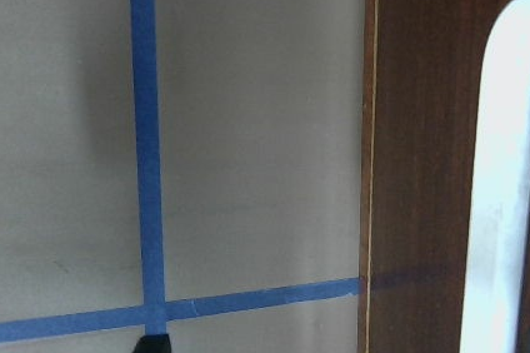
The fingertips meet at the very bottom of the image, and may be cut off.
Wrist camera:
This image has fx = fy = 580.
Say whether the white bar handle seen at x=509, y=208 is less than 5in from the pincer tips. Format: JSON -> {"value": true}
